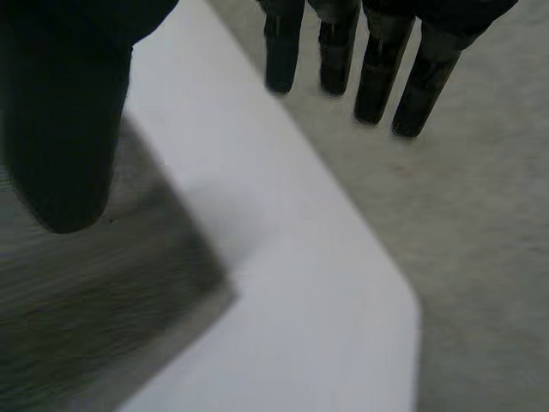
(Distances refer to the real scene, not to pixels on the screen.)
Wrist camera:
### need distance the point at (78, 242) to the point at (144, 115)
Use a full sentence.
The distance separating the point at (78, 242) and the point at (144, 115) is roughly 16.3 cm.

### which one closer to camera, the point at (78, 242) or the point at (150, 145)? Use a full sentence.
Out of the point at (78, 242) and the point at (150, 145), closest to the camera is the point at (78, 242).

### Which is farther away in this picture, the point at (168, 251) or the point at (84, 374)? Use a full sentence.
Ranking the point at (168, 251) and the point at (84, 374) by depth, the farther comes out as the point at (168, 251).

### At what distance from the camera does the point at (144, 115) appear? Use a full sentence.
The distance between the lens and the point at (144, 115) is 33.5 cm.

### The point at (258, 362) — depth? Use a full sentence.
The distance from the camera to the point at (258, 362) is 27.6 cm.

### Tell me the distance from the viewpoint to the point at (115, 252). Use a full sentence.
Along the camera's viewing axis, the point at (115, 252) is 23.4 cm out.

